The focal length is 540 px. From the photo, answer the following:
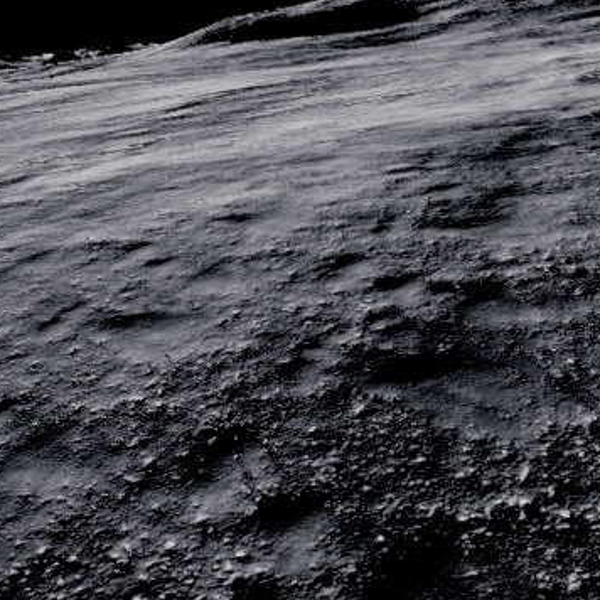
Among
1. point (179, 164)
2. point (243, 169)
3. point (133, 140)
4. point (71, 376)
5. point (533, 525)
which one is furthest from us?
point (133, 140)

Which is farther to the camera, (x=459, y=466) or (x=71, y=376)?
(x=71, y=376)

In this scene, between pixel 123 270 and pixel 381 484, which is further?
pixel 123 270

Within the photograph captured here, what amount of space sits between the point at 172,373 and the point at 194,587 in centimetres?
290

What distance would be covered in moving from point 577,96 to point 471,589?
18.1 metres

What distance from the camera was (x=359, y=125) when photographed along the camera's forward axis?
58.8 ft

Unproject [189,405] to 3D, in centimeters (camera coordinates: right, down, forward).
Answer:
(-131, 124, 614)

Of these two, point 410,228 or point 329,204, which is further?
point 329,204

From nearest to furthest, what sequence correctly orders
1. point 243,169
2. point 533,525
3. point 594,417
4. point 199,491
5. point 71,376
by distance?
point 533,525 < point 199,491 < point 594,417 < point 71,376 < point 243,169

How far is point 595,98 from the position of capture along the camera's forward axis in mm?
18077

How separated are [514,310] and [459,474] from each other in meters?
2.82

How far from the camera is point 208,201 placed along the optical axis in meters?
12.4

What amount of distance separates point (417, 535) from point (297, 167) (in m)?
10.8

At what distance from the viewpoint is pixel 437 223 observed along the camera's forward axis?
392 inches

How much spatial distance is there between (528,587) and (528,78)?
79.6 ft

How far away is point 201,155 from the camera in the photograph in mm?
16552

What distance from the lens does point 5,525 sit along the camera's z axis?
4.81m

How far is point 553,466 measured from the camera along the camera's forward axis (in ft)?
17.4

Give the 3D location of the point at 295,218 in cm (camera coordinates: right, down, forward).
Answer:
(-16, -158, 1081)

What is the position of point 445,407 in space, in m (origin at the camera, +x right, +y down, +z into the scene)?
(1.48, 1.14, 5.97)

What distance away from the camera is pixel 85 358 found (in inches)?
280

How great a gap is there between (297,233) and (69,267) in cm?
435

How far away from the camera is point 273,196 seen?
479 inches
